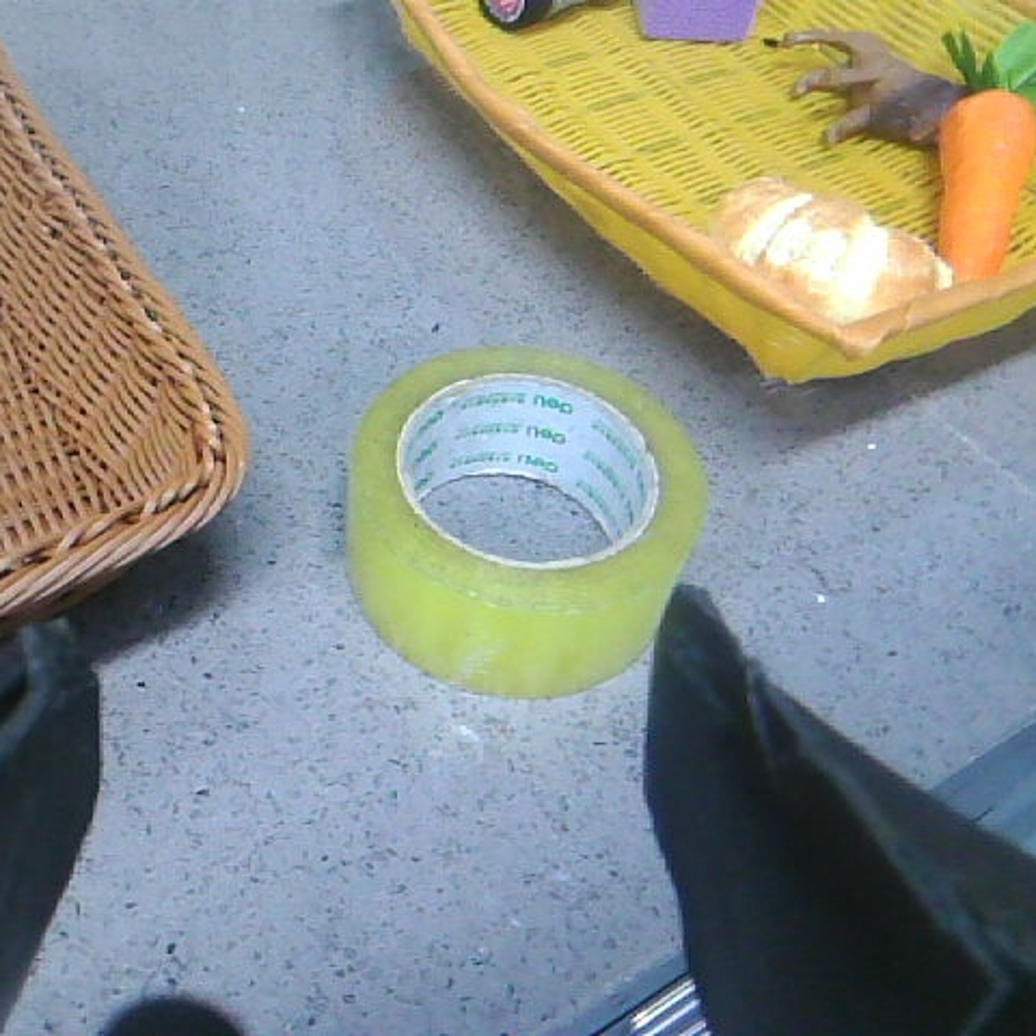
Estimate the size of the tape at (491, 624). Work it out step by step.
Physical size ≈ 11.7 cm
Edge pixels: (482, 689), (557, 354)
Size in pixels = √((557 − 482)² + (689 − 354)²) = 343 px
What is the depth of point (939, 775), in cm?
31.8
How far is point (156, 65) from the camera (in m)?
0.571
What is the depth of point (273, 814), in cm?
29.7
